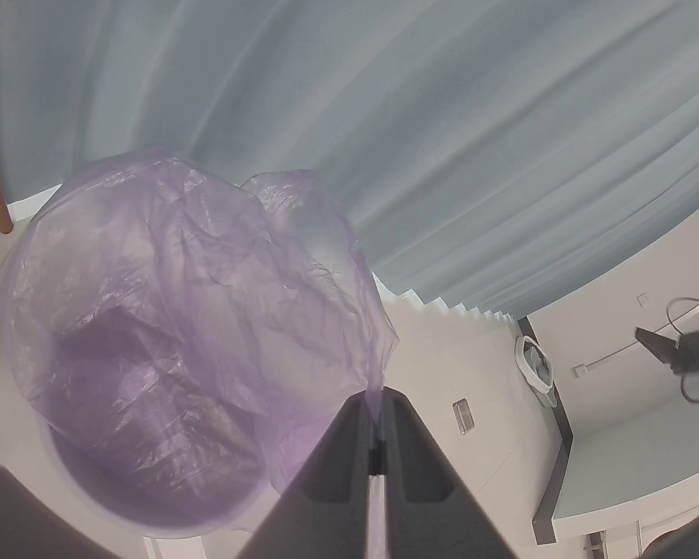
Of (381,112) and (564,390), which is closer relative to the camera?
(381,112)

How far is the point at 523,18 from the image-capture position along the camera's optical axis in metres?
0.234

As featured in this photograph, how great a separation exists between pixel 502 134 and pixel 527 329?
1.822 meters

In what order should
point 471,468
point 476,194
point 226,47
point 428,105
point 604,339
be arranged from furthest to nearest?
point 604,339 > point 471,468 > point 476,194 > point 428,105 > point 226,47

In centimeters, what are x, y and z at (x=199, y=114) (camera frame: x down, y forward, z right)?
(-21.4, 31.0, -20.6)

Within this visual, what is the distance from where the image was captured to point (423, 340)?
3.151 feet

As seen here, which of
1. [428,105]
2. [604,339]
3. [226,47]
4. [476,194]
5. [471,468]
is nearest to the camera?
[226,47]

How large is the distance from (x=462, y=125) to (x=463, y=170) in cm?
16.7

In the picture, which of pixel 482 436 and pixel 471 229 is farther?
pixel 482 436

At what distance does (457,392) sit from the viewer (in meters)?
0.954

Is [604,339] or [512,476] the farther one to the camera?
[604,339]

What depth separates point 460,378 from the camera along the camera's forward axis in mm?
1012

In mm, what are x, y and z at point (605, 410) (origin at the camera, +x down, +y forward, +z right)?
(1011, 1435, 1814)

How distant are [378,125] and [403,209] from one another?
224 mm

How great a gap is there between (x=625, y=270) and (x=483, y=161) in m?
1.759

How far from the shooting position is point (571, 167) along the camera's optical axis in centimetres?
50.5

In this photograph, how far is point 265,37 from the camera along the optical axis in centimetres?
23.7

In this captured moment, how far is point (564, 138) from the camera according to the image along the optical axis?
407 mm

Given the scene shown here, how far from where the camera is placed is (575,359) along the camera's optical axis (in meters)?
1.586

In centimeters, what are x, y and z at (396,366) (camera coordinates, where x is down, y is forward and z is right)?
(26.0, 80.5, 13.6)

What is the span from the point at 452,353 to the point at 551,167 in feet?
2.543

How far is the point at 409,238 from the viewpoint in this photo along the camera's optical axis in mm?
658

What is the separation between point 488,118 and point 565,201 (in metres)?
0.490
